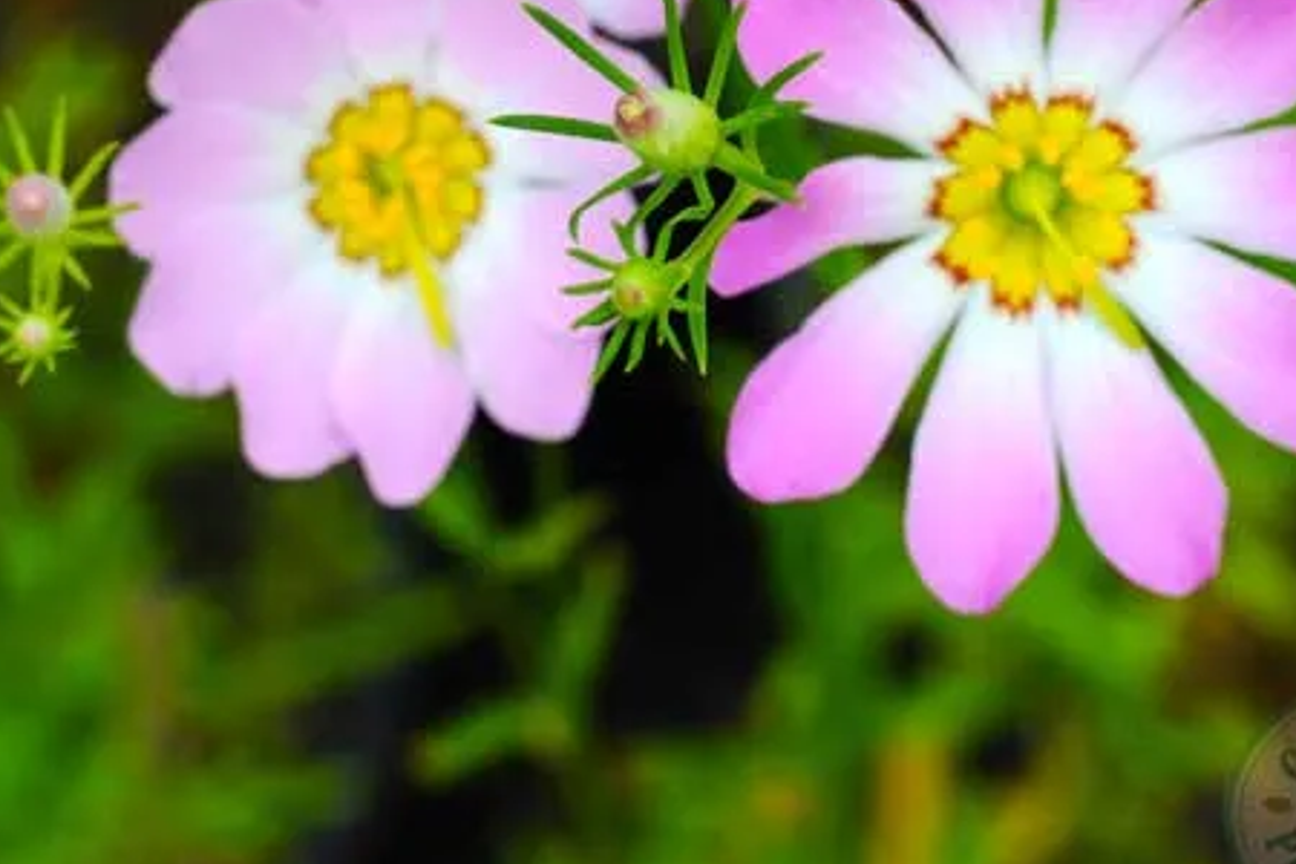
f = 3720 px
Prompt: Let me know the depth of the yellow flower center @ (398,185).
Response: About 26.6 centimetres.

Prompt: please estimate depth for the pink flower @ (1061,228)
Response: Approximately 25.8 centimetres.

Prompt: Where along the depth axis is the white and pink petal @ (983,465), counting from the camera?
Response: Somewhere near 24.5 centimetres.

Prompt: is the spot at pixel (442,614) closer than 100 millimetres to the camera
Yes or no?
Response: no

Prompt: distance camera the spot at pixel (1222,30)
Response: 24.3 centimetres or so.

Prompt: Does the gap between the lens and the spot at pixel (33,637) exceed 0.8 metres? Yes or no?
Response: no

